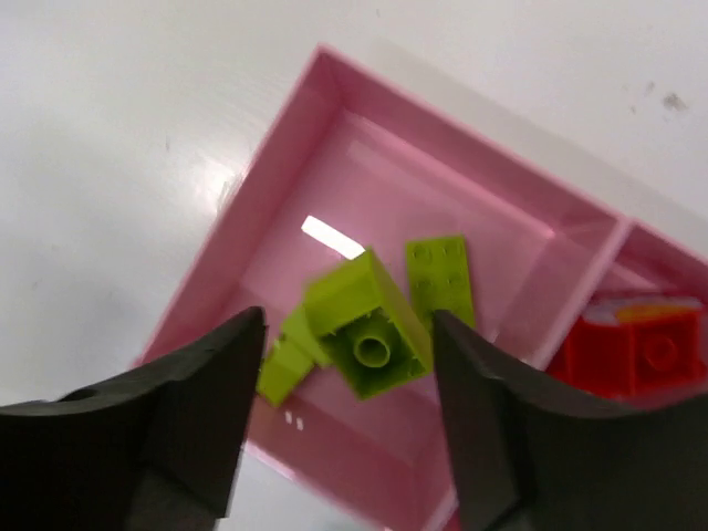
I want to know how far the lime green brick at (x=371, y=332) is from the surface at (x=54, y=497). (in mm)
119
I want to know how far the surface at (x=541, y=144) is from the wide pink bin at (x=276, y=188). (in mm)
152
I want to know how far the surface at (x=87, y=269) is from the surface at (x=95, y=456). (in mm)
250
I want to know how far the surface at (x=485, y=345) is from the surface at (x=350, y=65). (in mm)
134
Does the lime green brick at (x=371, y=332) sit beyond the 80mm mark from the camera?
yes
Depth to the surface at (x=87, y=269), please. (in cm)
27
